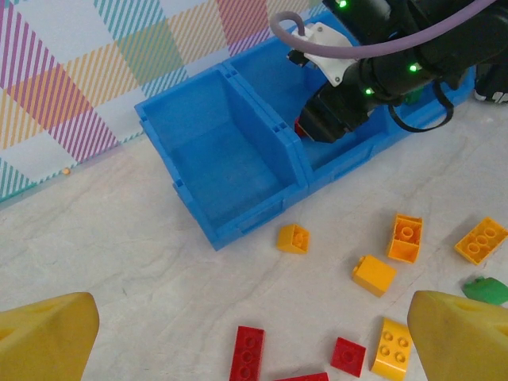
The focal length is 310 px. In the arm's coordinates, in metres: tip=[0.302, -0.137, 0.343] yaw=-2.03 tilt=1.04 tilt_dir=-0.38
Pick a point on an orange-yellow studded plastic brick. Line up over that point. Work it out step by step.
Orange-yellow studded plastic brick: pixel (489, 234)
Going straight down, the gripper lands at: (288, 373)
Gap right in the image ≈ 0.265 m
Gap up in the image ≈ 0.145 m
Image right, in the arm's axes = (cos(yaw), sin(yaw)) = (cos(-2.03), sin(-2.03)) = (-0.443, -0.896)
Image up, in the arm's axes = (-sin(yaw), cos(yaw)) = (0.896, -0.443)
Move = gap right × image right + gap up × image up = 0.265 × (-0.443, -0.896) + 0.145 × (0.896, -0.443) = (0.013, -0.302) m
Goal = tip + move = (0.302, -0.137) + (0.013, -0.302) = (0.315, -0.439) m
Distance to move = √(0.013² + (-0.302)²) = 0.302 m
Lined up already (within 0.02 m)? 0.302 ≥ 0.02, so no
